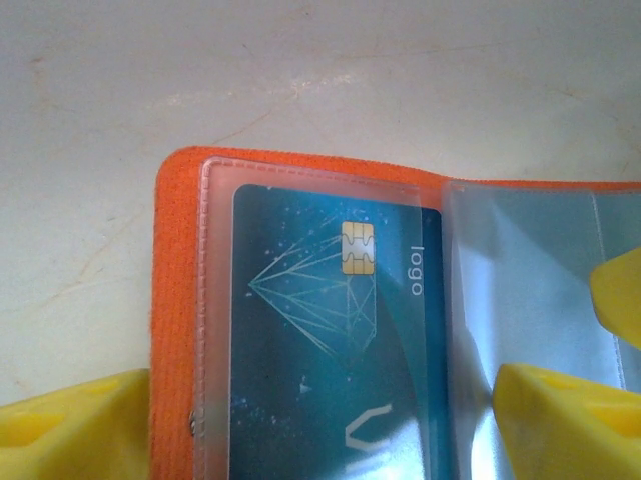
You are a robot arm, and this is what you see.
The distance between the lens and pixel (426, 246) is 9.3 cm.
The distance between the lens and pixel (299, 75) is 10.8 cm.
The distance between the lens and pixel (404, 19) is 11.5 cm.
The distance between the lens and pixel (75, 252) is 9.5 cm.
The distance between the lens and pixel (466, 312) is 9.3 cm.
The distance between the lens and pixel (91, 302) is 9.4 cm.
